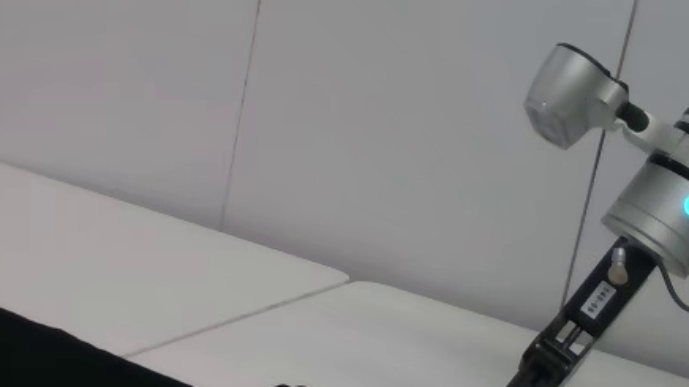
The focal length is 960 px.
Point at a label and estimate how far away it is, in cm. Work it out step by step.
Pixel: (604, 293)
Opposite edges: (586, 315), (611, 284)
Span in pixels = sqrt((611 - 586)^2 + (315 - 284)^2) = 40 px
True span ≈ 2.1 cm
Depth = focal length * true span / span in pixels = 960 * 2.1 / 40 = 50.4 cm
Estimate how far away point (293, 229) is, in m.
0.98
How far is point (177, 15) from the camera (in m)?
1.02
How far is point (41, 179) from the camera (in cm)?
108.1
